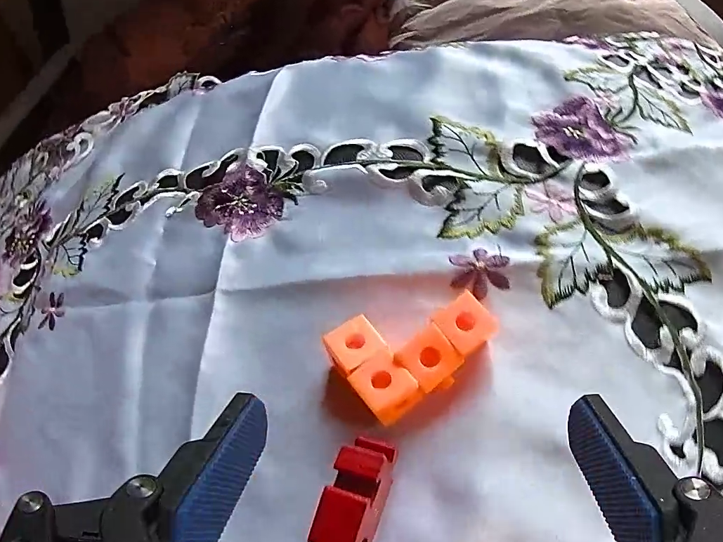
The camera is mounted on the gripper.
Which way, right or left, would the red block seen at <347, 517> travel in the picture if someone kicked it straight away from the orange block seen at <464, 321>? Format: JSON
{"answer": "left"}
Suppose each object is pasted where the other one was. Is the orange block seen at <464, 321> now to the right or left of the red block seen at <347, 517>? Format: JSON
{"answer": "left"}
